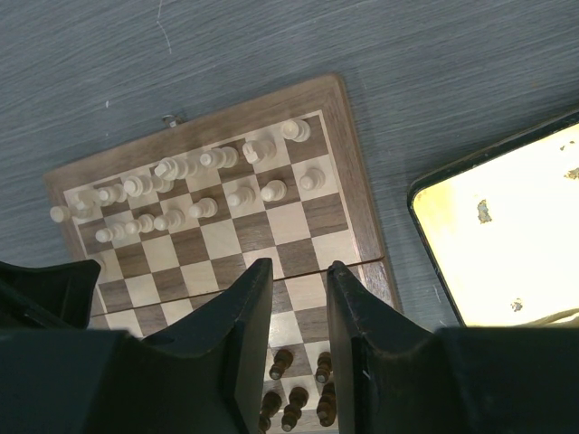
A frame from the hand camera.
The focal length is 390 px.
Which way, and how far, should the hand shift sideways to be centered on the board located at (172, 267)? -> 0.114 m to the left.
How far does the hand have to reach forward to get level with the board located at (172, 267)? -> 0.110 m.
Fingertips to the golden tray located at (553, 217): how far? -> 0.234 m.
